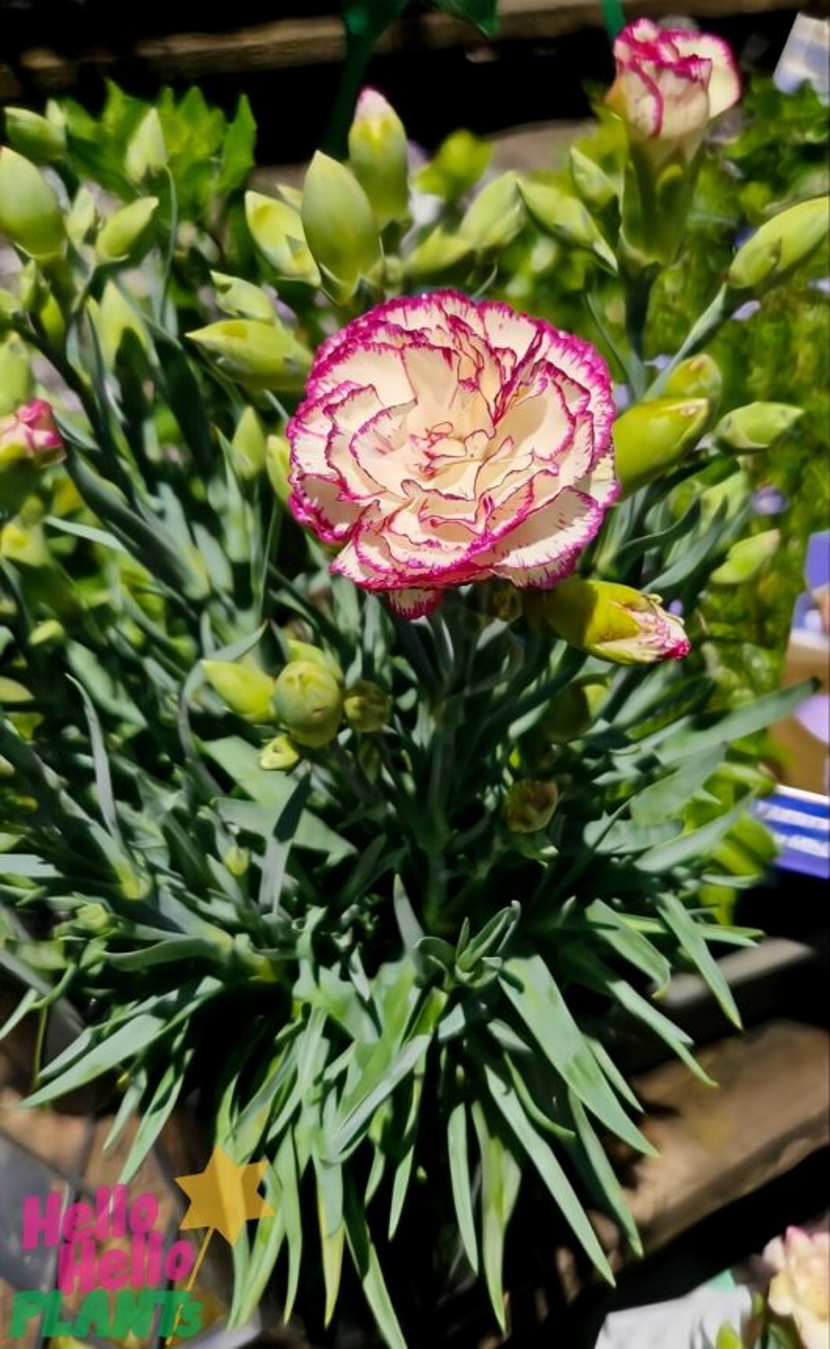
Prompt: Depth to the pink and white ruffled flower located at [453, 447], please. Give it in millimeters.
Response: About 277 millimeters.

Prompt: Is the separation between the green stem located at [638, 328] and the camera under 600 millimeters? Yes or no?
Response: Yes.

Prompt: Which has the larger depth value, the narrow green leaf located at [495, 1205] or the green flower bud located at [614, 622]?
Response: The narrow green leaf.

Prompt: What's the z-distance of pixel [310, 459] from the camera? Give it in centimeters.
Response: About 27.7 centimeters.

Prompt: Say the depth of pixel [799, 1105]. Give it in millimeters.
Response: About 485 millimeters.

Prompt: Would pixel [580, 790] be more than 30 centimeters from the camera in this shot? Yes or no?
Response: Yes.

